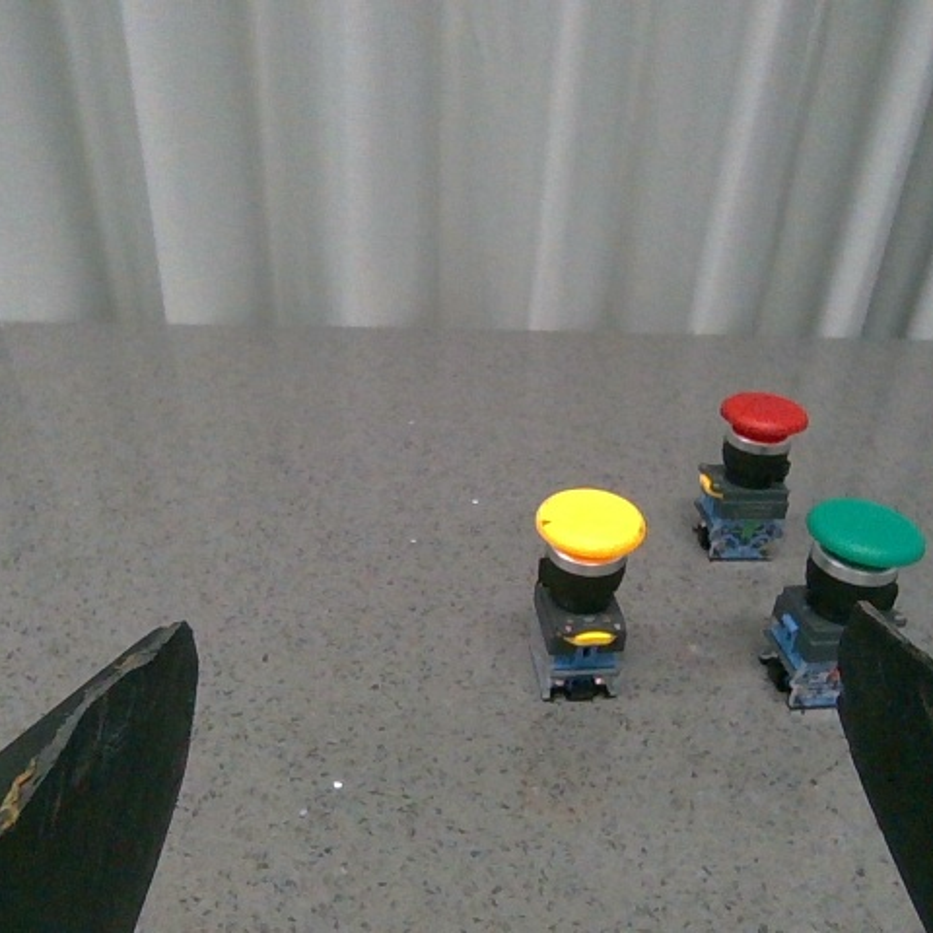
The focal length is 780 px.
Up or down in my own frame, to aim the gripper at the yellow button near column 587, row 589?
down
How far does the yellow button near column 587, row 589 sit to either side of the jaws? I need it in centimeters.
right 4.6 centimeters
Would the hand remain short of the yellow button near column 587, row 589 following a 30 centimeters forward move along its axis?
no
